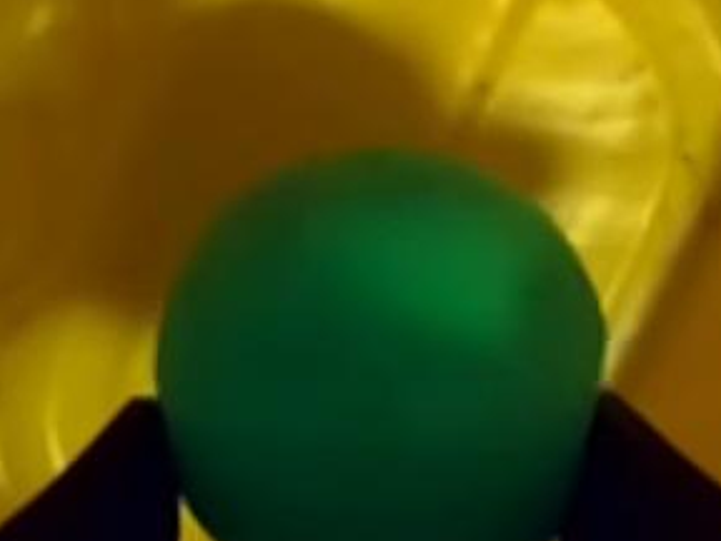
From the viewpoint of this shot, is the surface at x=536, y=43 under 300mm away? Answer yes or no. Yes
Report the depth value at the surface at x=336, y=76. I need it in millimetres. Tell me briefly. Maybe 205mm.
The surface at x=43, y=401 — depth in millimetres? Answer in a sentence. Its depth is about 222mm.
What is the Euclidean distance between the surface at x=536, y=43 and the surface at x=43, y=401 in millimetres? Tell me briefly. Best guess: 141mm.
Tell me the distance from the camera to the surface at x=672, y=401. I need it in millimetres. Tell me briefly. 202mm.
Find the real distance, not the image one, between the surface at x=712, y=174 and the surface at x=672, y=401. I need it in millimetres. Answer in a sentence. It comes to 52mm.
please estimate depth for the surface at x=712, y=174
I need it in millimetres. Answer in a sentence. I'd estimate 208mm.
